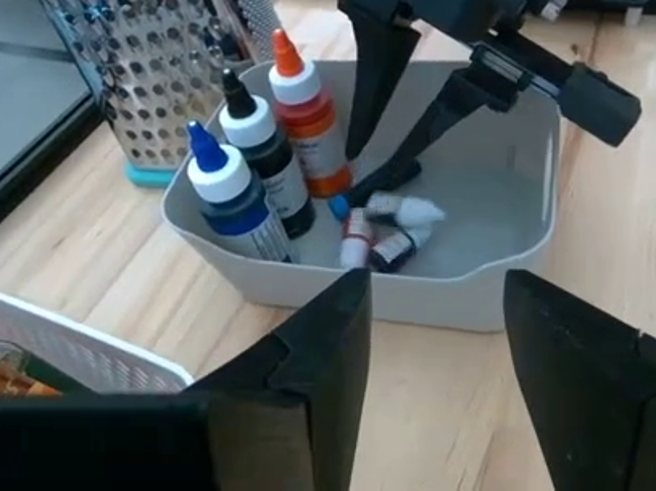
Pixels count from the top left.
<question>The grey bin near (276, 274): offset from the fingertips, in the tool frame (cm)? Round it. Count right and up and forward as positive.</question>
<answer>-7, -7, 14</answer>
